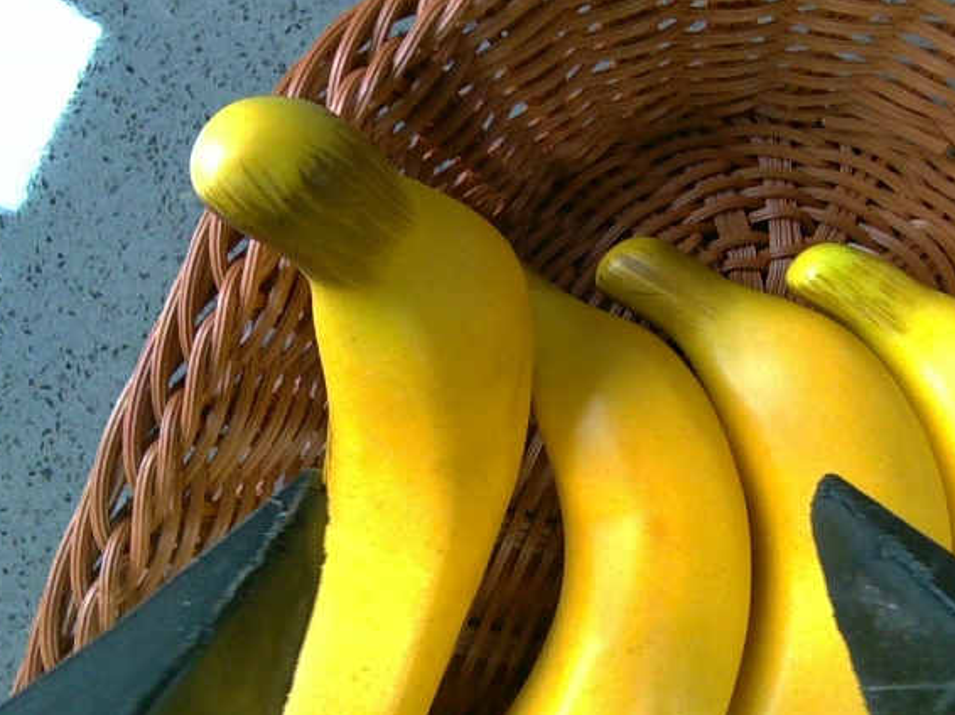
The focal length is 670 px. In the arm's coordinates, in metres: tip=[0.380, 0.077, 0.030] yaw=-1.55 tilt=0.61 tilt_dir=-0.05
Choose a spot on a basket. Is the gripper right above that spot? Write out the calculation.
Basket: pixel (744, 96)
Spot straight below the gripper: (544, 467)
Error right in the picture ≈ 0.048 m
Error up in the picture ≈ 0.086 m
Picture right, in the arm's axes = (cos(yaw), sin(yaw)) = (cos(-1.55), sin(-1.55)) = (0.021, -1.000)
Picture up, in the arm's axes = (-sin(yaw), cos(yaw)) = (1.000, 0.021)
Move = error right * picture right + error up * picture up = 0.048 * (0.021, -1.000) + 0.086 * (1.000, 0.021) = (0.087, -0.046) m
Target = tip + move = (0.380, 0.077) + (0.087, -0.046) = (0.467, 0.031) m
Length of the move = sqrt(0.087^2 + (-0.046)^2) = 0.098 m
Lined up (within 0.02 m)? 0.098 >= 0.02, so no
